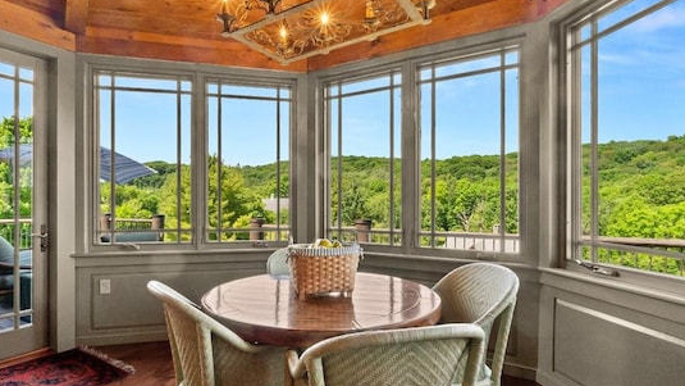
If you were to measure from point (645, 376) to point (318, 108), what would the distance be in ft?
9.60

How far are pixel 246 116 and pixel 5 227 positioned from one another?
79.1 inches

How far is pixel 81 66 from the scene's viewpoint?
339 cm

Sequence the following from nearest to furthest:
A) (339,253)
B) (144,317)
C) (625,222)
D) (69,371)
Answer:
(339,253)
(625,222)
(69,371)
(144,317)

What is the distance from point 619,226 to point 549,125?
75cm

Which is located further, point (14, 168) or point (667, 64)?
point (14, 168)

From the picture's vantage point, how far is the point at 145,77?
3.61m

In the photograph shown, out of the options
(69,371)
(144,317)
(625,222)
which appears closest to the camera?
(625,222)

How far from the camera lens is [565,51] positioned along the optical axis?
9.13 ft

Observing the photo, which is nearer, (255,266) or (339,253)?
(339,253)

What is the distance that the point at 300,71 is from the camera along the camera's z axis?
3906 mm

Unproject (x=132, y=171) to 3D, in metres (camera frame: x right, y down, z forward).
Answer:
(-1.75, -0.18, 3.58)

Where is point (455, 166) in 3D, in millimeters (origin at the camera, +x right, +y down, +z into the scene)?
(846, -201, 3310)

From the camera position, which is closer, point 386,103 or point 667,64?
point 667,64

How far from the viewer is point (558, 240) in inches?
110

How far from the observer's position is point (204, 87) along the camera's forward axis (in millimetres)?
3731

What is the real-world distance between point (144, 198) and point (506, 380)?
121 inches

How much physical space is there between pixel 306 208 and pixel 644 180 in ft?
8.08

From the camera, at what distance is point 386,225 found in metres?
3.59

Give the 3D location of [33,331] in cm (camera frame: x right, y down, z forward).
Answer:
(-233, 104, 319)

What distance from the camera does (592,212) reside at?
2.60 meters

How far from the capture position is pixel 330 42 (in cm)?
239

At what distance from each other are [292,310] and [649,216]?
6.09ft
